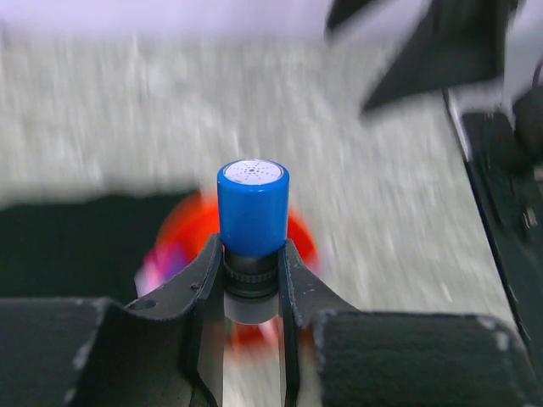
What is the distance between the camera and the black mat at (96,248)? It's about 37.0 cm away.
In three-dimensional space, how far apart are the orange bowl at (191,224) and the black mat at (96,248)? 12.6 cm or so.
